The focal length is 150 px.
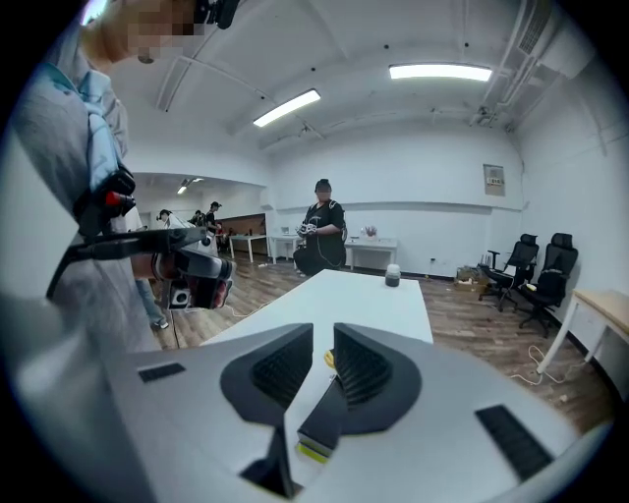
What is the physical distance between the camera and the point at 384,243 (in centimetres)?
232.3

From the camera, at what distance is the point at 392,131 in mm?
2255

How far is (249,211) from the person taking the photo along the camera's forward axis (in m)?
4.734

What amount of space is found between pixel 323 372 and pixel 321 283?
1.749ft

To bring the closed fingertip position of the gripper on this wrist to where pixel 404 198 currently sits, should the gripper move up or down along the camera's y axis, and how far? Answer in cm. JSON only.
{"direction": "up", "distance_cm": 101.9}

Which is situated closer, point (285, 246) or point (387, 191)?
point (387, 191)

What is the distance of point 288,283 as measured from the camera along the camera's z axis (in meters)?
2.785

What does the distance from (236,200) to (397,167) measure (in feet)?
17.418

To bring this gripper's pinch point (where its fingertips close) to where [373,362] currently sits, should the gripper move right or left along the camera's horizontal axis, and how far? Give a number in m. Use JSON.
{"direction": "right", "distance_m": 0.031}

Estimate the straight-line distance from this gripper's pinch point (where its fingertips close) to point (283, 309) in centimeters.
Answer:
50.7

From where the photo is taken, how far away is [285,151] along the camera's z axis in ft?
11.604

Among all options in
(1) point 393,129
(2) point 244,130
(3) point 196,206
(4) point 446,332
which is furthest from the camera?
(3) point 196,206

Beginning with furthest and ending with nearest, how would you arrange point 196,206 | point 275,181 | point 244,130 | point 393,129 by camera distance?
1. point 196,206
2. point 275,181
3. point 244,130
4. point 393,129

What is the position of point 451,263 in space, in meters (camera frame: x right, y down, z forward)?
(2.536, 0.262, 2.284)

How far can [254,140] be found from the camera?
3.234m

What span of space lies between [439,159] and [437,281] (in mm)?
2289

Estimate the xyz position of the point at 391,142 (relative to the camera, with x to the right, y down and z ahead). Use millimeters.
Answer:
(1399, -2077, 2334)

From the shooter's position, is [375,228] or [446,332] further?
[375,228]

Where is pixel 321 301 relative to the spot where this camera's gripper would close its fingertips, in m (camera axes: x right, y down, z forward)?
(0.018, 0.168, 0.517)

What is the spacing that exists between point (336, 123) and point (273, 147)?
1.890 m

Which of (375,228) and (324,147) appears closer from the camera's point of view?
(375,228)

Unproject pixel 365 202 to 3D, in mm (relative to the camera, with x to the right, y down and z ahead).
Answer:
(947, -979, 2916)

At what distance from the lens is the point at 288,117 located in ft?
8.180

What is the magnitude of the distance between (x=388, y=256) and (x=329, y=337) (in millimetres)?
2874

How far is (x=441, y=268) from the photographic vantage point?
2401 millimetres

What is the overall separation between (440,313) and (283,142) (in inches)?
181.61

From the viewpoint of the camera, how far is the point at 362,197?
289.5 centimetres
